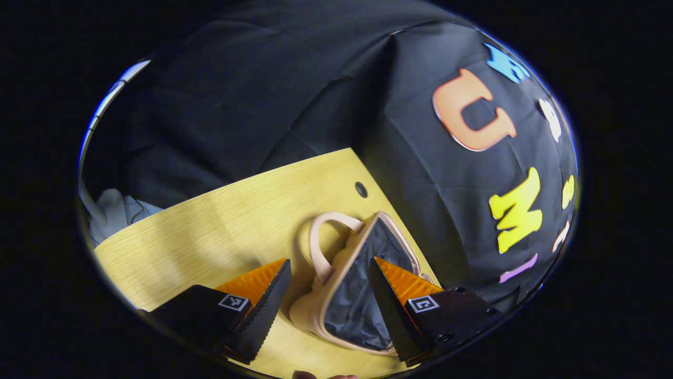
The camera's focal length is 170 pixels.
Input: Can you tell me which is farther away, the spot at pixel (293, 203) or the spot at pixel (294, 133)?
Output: Of the spot at pixel (293, 203) and the spot at pixel (294, 133), the one sitting further away is the spot at pixel (294, 133).
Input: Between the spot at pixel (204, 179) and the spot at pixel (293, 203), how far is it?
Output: As the crow flies, the spot at pixel (293, 203) to the spot at pixel (204, 179) is 55.4 cm.
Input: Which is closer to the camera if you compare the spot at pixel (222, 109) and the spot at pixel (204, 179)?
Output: Weighing the spot at pixel (222, 109) against the spot at pixel (204, 179) for camera distance, the nearer is the spot at pixel (222, 109).
